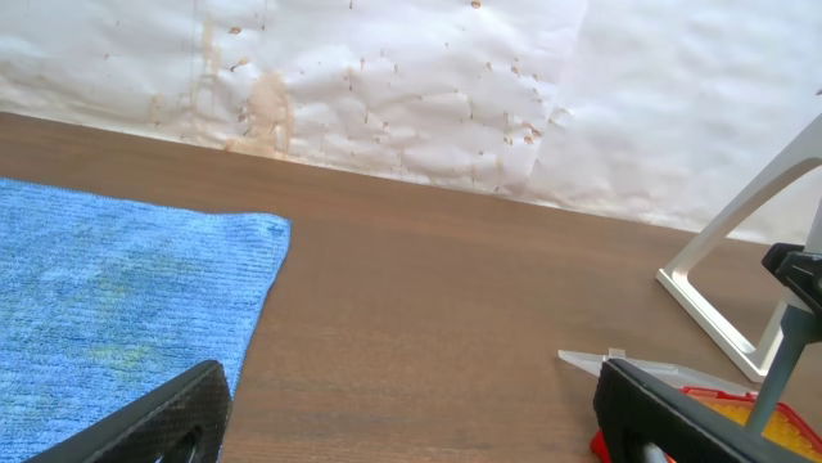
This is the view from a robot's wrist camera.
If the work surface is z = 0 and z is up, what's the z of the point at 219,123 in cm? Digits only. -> 3.5
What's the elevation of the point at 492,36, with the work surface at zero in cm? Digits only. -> 21.7
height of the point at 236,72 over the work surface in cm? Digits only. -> 10.8
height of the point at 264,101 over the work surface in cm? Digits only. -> 7.8
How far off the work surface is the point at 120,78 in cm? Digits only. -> 7.2
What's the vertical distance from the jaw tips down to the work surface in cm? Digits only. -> 17.0
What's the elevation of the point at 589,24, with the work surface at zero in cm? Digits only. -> 25.8
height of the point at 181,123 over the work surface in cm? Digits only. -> 2.6
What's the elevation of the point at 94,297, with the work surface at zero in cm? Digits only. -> 0.0
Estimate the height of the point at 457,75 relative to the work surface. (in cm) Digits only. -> 16.1
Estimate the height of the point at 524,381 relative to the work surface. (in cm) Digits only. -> 0.0
